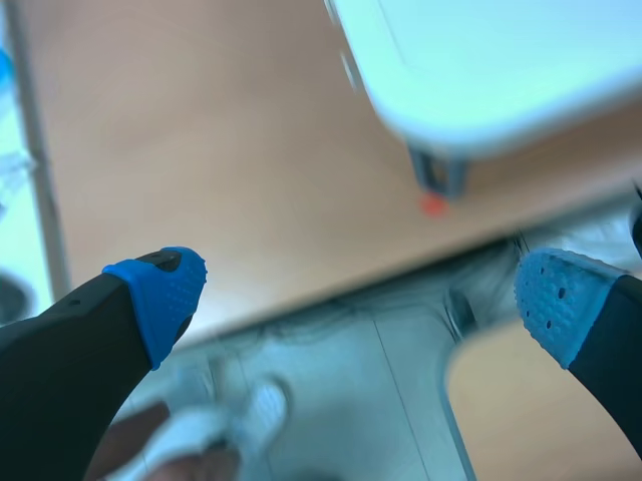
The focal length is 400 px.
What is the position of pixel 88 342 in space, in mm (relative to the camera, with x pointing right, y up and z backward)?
(-45, -18, -75)

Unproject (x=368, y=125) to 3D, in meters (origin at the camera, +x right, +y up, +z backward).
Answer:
(0.049, 0.137, -0.438)

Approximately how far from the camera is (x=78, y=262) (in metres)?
0.54

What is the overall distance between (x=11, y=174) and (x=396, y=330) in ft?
2.85

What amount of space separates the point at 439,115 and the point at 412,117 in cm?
1.3

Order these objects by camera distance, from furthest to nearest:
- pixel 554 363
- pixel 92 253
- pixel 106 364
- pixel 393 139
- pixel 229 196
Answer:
pixel 92 253 → pixel 229 196 → pixel 393 139 → pixel 554 363 → pixel 106 364

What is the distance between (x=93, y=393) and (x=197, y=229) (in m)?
0.43

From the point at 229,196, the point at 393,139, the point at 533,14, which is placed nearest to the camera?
the point at 533,14

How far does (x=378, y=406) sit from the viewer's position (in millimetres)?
1029

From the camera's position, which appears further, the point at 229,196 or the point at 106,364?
the point at 229,196

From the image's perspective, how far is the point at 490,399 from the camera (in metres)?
0.37

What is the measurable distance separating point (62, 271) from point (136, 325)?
1.809 ft

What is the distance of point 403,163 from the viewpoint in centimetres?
42.1

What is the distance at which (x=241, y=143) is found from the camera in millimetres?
483

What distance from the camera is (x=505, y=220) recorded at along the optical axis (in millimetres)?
382

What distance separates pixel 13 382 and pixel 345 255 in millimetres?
372

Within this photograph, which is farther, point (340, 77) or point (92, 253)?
point (92, 253)

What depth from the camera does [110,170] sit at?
54.2 centimetres

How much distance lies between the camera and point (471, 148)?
197 millimetres

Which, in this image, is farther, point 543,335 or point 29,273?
point 29,273

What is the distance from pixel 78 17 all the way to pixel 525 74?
27.04 inches

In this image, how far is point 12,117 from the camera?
23.53 inches

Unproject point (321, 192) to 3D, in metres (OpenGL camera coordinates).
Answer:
(-0.003, 0.062, -0.443)
